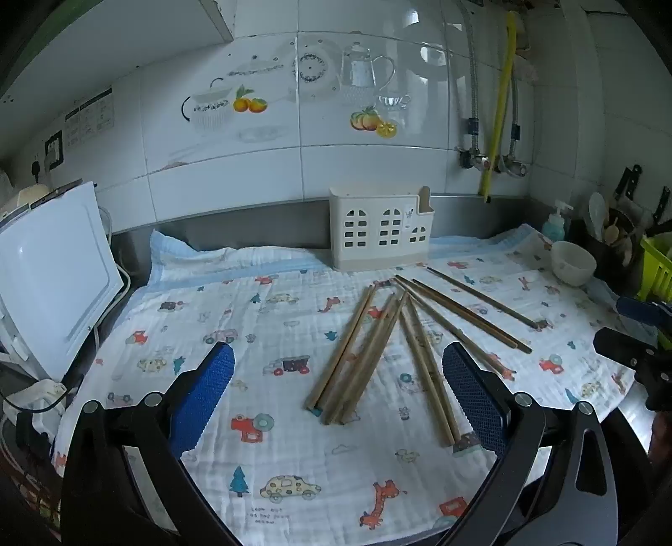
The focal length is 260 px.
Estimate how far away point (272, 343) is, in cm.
31.9
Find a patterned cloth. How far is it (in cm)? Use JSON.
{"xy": [376, 478], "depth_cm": 16.9}
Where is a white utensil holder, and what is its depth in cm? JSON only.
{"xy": [379, 230], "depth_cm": 44.1}
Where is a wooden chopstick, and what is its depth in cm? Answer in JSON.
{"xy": [486, 298], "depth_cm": 38.1}
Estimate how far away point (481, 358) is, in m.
0.280
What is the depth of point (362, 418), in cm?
22.7
